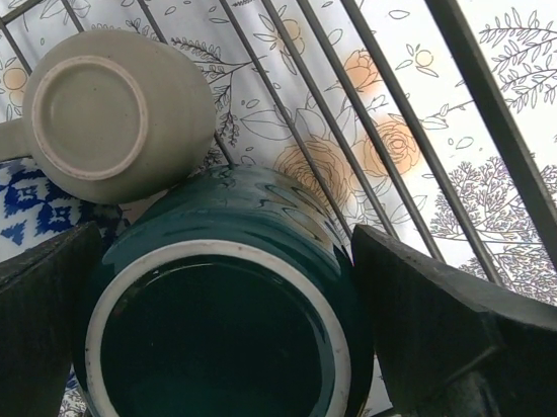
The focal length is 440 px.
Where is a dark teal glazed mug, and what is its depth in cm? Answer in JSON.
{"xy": [227, 330], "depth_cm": 10.7}
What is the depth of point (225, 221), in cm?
10.7
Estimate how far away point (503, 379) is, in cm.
6.6
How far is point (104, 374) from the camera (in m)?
0.11
